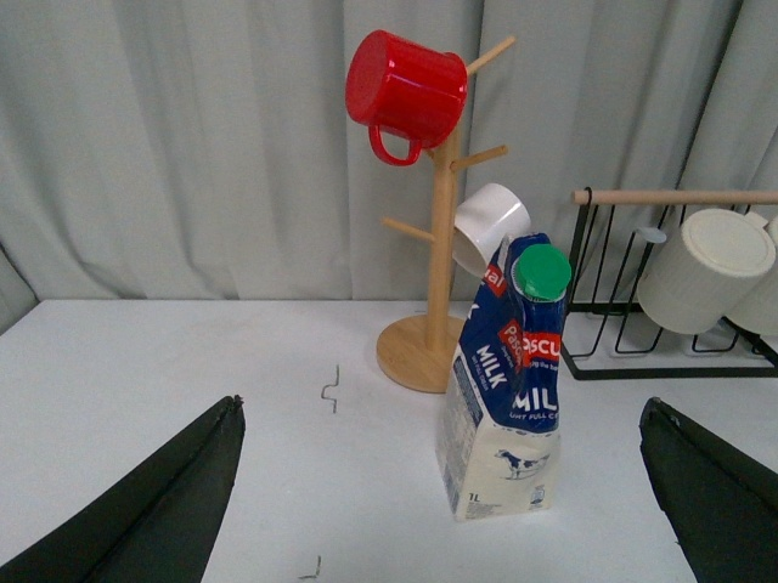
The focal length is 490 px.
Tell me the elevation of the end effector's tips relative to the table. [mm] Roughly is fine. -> 252mm
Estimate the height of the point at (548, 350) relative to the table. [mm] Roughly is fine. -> 159mm
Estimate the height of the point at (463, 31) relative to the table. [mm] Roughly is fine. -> 306mm
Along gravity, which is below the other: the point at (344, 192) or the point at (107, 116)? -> the point at (344, 192)
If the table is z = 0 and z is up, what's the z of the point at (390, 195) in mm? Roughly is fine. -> 153mm
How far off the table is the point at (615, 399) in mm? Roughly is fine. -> 0mm
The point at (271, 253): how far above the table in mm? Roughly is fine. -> 79mm
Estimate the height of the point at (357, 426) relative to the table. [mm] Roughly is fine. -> 0mm
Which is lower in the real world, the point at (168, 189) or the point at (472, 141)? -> the point at (168, 189)
